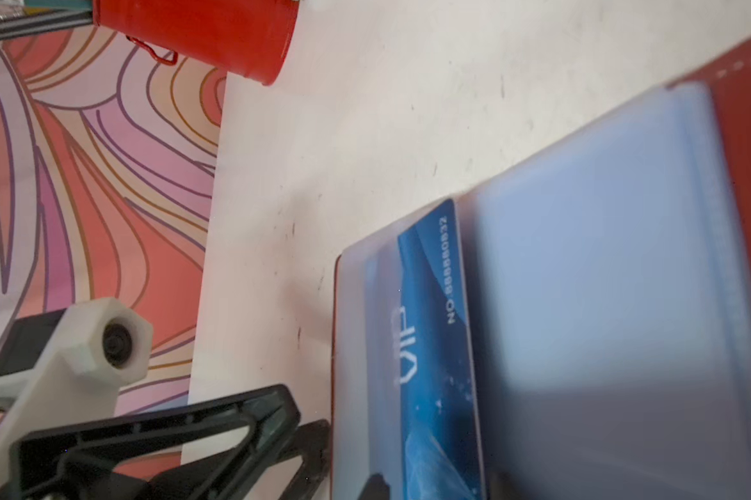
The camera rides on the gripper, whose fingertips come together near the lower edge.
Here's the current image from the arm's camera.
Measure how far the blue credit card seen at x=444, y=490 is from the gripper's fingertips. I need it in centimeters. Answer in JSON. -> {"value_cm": 0.2}
